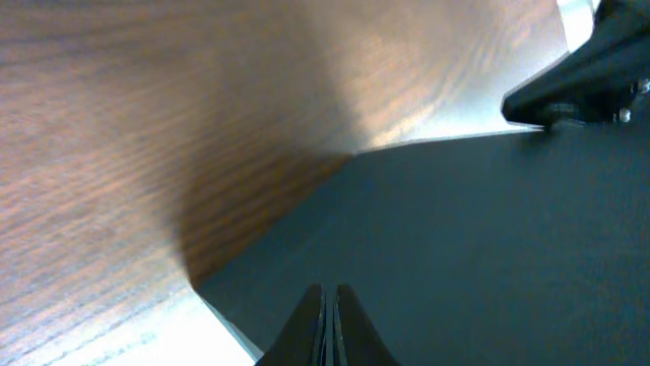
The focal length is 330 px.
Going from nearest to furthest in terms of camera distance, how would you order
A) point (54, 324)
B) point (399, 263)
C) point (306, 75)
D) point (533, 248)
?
point (533, 248) → point (399, 263) → point (54, 324) → point (306, 75)

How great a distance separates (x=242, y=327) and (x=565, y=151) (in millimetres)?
211

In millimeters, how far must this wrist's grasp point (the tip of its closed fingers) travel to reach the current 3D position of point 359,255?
106

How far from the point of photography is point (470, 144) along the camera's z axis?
0.833ft

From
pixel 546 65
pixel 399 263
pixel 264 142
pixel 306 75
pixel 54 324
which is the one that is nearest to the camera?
pixel 399 263

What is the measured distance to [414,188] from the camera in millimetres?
239

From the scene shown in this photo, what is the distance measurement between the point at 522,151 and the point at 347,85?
0.632 feet

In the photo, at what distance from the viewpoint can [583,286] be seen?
0.395 ft

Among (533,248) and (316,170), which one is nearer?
(533,248)

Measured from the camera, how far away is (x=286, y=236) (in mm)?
263

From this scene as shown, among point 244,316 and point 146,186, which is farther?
point 146,186

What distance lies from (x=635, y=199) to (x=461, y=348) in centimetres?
9.8

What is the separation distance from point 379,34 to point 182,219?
0.967ft

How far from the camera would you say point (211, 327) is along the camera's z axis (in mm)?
260

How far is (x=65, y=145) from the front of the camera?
0.694ft

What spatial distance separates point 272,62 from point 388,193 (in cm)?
16.1

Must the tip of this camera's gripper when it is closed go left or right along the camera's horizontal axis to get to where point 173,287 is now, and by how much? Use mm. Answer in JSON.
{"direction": "left", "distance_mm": 115}

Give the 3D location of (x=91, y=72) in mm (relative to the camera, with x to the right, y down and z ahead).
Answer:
(-160, -75, 221)

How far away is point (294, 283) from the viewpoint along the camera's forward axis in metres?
0.20

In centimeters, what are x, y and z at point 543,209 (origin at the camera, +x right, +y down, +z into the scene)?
(10.8, 1.3, 16.4)

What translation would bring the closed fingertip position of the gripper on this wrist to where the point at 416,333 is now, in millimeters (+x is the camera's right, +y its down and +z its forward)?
(38, 28, 40)

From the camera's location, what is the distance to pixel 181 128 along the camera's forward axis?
0.830 feet

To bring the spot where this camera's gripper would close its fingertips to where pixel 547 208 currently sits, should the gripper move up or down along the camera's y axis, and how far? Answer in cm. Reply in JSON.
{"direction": "up", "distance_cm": 2.1}

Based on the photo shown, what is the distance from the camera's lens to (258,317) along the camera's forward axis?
0.18 metres

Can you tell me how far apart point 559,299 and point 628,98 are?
0.14 metres

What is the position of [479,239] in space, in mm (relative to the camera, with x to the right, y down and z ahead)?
(77, 28, 167)
